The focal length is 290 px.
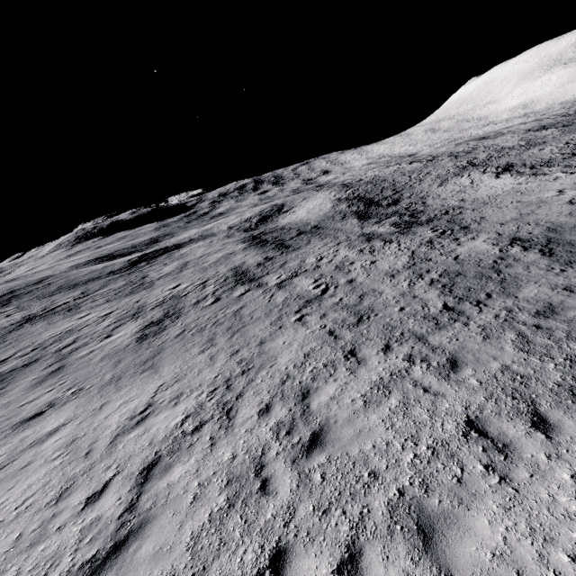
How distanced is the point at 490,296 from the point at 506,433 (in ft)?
22.5

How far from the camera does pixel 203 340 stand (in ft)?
45.2

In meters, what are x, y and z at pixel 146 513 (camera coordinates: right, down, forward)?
(-2.77, 4.41, 5.63)

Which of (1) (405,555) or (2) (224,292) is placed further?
(2) (224,292)

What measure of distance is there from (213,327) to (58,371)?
8.47m

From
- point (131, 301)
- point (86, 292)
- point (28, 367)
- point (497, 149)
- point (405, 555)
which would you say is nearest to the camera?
point (405, 555)

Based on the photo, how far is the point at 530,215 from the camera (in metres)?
19.9

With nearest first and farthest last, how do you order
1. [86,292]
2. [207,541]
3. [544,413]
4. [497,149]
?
[207,541], [544,413], [86,292], [497,149]

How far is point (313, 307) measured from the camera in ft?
46.2

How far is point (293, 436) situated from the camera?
6.47m

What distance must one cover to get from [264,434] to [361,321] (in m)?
5.96

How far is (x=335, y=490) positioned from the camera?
16.3ft

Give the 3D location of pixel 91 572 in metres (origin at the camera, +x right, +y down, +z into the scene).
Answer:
(-3.28, 4.75, 4.80)

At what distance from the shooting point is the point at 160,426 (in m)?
8.30

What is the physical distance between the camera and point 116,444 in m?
8.09

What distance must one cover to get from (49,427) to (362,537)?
36.8ft

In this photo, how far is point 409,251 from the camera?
18.6m

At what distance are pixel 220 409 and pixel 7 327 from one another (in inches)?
1242

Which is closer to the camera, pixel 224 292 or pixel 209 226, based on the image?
pixel 224 292

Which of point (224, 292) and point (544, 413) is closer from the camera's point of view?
point (544, 413)

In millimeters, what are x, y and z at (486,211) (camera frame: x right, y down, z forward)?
(16441, -6300, 23859)

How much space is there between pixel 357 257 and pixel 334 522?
17.2 m

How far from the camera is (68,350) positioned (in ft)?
58.4
